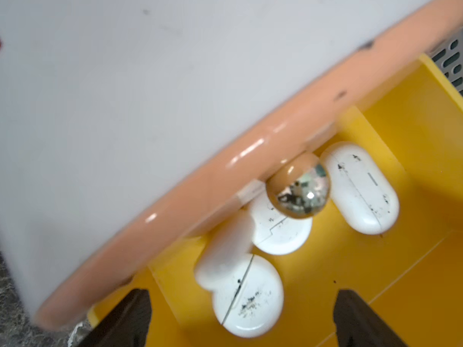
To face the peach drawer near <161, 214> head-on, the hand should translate 1.7 centimetres left and 5.4 centimetres up.
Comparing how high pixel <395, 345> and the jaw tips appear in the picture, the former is lower.
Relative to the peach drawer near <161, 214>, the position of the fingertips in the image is lower.
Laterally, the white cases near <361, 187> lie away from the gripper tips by 8.3 centimetres right.
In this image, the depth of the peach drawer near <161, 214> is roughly 5.3 centimetres.
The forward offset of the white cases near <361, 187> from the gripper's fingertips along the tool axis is 8.7 centimetres.
